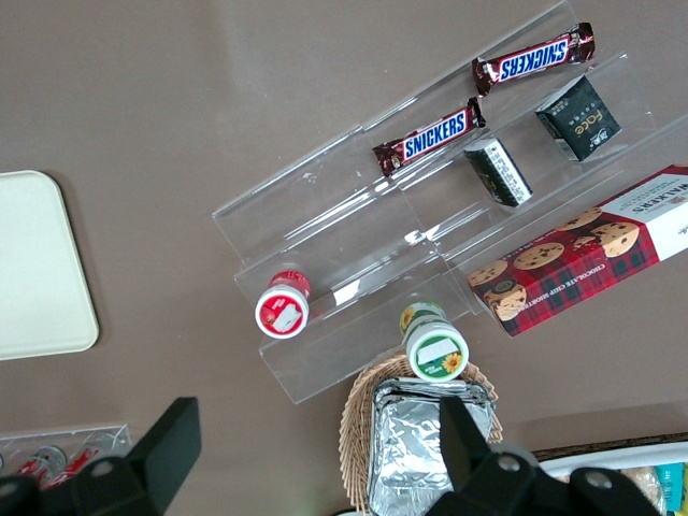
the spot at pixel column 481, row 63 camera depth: 50.2 cm.
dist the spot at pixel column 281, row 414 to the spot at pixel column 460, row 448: 57.9 cm.
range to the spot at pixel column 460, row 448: 11.4 cm.
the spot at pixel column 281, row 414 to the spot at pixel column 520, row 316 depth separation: 25.7 cm.
